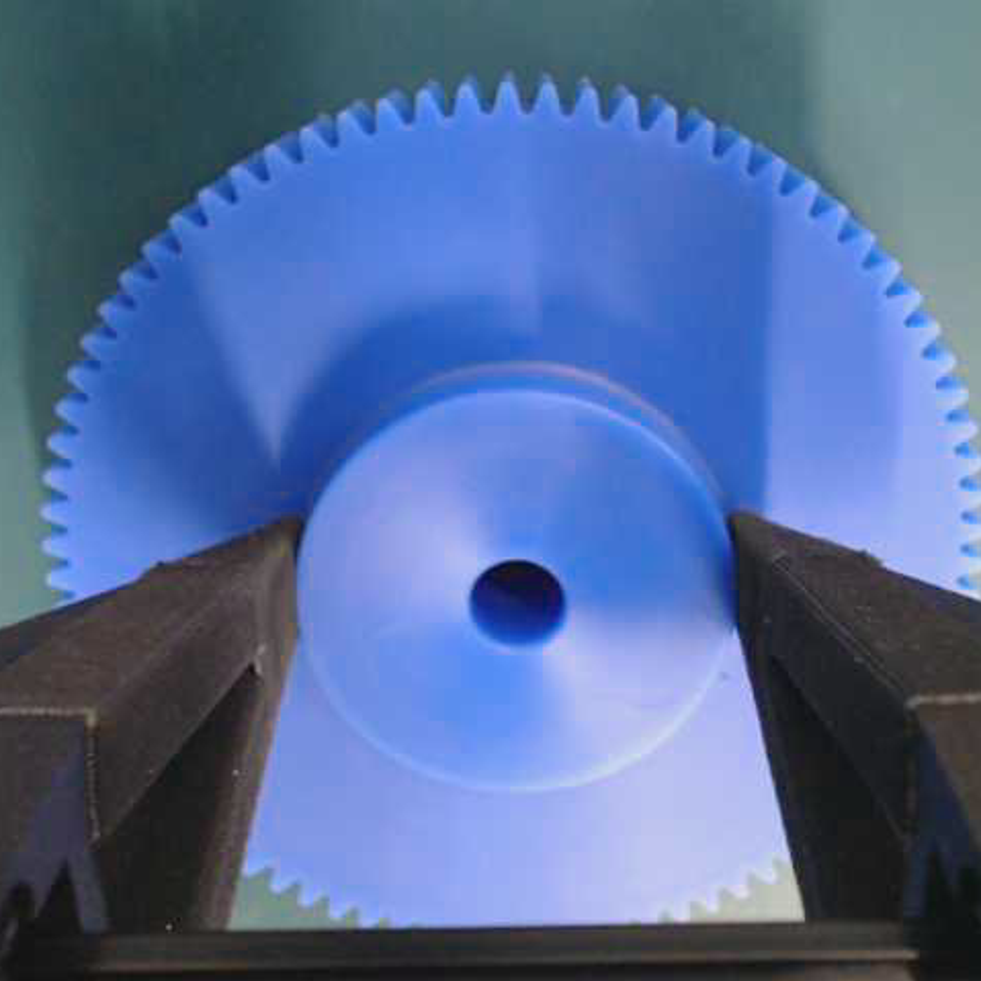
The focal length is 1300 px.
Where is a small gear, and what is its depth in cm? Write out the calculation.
Location: (517, 596)
Opposite edges: (281, 140), (774, 862)
Apparent size = sqrt((774 - 281)**2 + (862 - 140)**2) = 874 px
Actual size ~ 11.8 cm
Distance from the camera = focal length * actual size / apparent size = 1300 * 11.8 / 874 = 17.6 cm
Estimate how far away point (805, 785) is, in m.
0.133
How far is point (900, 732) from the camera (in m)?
0.100
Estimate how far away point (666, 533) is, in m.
0.160
